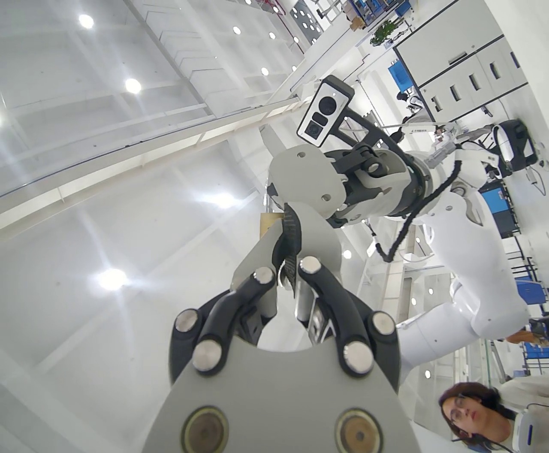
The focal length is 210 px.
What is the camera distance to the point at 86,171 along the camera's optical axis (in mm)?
1840

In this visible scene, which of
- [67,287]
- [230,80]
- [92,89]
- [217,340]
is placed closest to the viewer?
[217,340]

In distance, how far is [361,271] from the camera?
194.38 inches

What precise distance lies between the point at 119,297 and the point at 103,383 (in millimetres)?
750

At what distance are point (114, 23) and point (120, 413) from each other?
474.5 centimetres

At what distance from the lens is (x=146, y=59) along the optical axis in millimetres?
2888

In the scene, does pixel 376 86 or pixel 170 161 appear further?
pixel 376 86

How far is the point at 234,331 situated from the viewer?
0.068 m

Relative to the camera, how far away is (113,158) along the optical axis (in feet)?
6.648

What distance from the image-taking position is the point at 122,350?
1810 millimetres

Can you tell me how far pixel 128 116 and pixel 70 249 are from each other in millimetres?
1669

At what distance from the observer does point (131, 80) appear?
8.627ft

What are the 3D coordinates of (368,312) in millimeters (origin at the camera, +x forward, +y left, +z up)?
(75, -33, -36)

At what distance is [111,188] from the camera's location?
6.994 feet

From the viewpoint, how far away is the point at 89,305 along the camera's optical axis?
5.771ft

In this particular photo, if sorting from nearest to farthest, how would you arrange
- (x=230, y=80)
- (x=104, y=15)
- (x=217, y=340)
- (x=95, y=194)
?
(x=217, y=340)
(x=95, y=194)
(x=104, y=15)
(x=230, y=80)

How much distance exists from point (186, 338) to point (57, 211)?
2.656 metres

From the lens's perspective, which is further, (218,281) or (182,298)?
(218,281)

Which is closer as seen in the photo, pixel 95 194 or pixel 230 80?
pixel 95 194

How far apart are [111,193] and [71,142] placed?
2.131 feet

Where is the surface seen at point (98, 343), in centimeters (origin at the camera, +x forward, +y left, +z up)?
(171.6, 162.7, -116.4)

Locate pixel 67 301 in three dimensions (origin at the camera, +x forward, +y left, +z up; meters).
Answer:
(1.663, 1.866, -0.766)

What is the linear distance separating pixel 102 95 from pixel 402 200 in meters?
3.378
